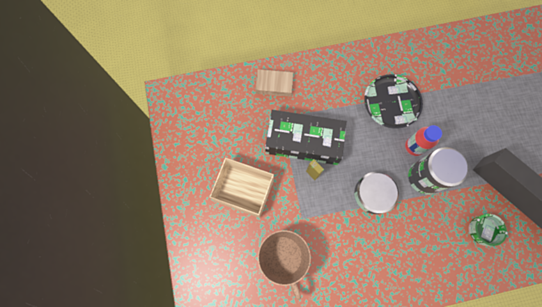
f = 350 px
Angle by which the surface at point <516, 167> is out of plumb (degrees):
90 degrees
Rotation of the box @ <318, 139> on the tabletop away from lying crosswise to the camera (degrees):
9 degrees
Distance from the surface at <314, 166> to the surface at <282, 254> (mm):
193 millimeters
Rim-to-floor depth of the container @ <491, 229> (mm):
25 millimeters
